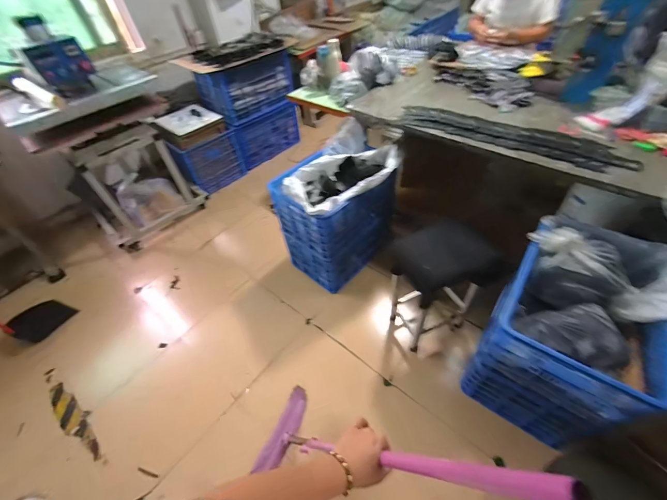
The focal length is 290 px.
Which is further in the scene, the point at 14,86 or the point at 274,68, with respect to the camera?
the point at 274,68

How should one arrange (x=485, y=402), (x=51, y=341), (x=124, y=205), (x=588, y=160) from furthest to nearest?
(x=124, y=205) → (x=51, y=341) → (x=485, y=402) → (x=588, y=160)

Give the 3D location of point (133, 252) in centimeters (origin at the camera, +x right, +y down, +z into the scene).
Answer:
(-133.8, 1.9, 197.3)

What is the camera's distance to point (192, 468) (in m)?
1.239

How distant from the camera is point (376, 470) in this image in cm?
44.0

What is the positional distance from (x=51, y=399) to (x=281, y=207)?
1.423 metres

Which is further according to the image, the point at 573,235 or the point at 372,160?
the point at 372,160

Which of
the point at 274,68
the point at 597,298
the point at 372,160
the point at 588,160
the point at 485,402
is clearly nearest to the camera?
the point at 597,298

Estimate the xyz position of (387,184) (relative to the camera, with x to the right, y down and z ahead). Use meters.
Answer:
(0.267, -0.329, 1.471)

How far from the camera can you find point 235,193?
7.647 feet

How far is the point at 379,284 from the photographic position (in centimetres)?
175.2

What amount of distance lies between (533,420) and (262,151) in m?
2.582

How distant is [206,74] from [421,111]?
1.578m

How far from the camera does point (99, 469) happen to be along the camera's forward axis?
1221 millimetres

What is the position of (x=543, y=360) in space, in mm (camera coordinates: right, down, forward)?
(617, 326, 868)

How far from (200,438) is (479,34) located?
2749 millimetres

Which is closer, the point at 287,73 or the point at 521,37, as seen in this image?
the point at 521,37

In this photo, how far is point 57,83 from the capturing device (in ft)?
4.396

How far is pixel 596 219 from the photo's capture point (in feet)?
4.578

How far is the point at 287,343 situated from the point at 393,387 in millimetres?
571

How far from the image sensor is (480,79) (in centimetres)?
150.2

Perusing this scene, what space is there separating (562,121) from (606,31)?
0.335 m

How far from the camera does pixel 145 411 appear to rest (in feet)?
4.541
